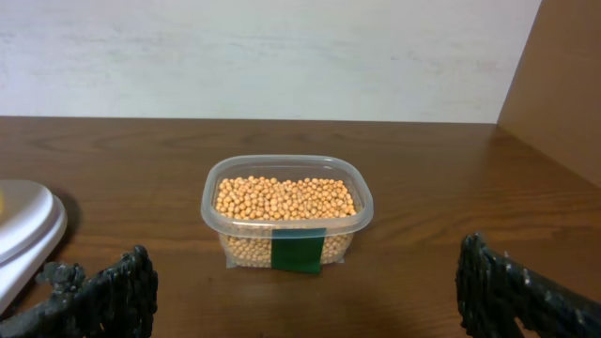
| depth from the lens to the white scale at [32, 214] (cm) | 29.0 |
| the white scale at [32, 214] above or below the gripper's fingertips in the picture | above |
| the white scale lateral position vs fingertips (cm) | 25.7 to the left |
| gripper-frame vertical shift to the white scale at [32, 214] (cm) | 9.1 down |
